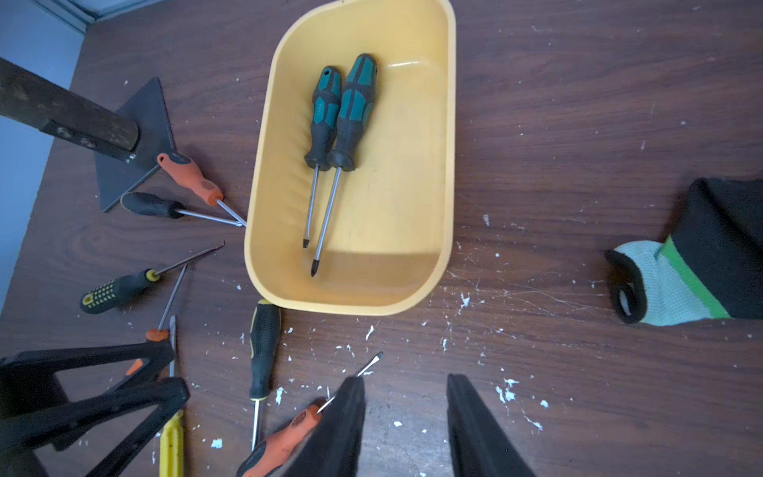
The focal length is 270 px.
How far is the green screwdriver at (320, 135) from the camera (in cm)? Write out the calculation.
True size ~ 17.3 cm
Endpoints: (304, 247), (330, 66)
Size in the image = sqrt((330 - 304)**2 + (247 - 66)**2) = 183 px
Distance = focal length * true size / size in the image = 270 * 17.3 / 183 = 25.5 cm
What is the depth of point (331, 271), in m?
0.264
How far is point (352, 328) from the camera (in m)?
0.250
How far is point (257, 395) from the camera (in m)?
0.248
